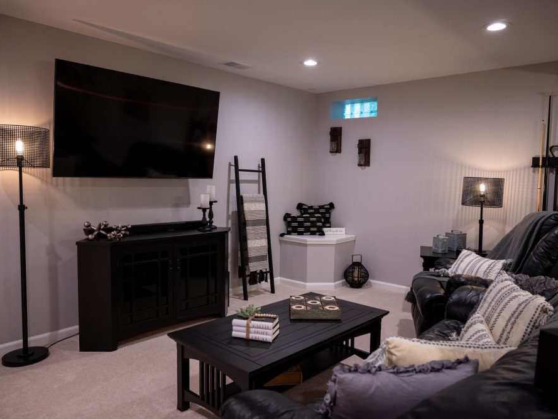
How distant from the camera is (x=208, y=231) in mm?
4008

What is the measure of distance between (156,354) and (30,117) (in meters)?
2.09

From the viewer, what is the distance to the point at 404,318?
416 centimetres

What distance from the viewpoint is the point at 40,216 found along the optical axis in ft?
11.2

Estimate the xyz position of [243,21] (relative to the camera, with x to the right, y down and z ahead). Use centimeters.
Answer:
(-26, -139, 314)

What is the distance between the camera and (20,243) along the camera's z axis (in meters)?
3.15

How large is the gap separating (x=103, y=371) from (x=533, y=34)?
13.4 ft

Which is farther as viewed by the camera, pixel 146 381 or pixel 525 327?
pixel 146 381

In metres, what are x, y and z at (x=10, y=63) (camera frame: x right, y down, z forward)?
(-2.01, -1.10, 3.23)

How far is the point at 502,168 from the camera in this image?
4.41 m

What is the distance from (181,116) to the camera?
13.5 feet

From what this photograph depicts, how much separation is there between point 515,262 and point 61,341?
3.71 m

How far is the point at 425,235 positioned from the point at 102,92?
12.2 ft

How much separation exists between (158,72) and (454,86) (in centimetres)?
317

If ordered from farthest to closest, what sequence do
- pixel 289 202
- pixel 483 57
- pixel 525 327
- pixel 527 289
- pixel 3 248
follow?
pixel 289 202
pixel 483 57
pixel 3 248
pixel 527 289
pixel 525 327

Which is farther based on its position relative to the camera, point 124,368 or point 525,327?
point 124,368

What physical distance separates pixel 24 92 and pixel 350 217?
3.85 meters

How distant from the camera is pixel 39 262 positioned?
3438mm

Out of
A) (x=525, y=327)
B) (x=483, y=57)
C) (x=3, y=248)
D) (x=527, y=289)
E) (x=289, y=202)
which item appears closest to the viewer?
(x=525, y=327)

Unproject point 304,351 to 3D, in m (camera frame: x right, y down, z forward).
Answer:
(0.14, 0.77, 2.27)

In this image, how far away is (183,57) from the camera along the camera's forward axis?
421 centimetres

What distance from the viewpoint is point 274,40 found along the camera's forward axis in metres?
3.56
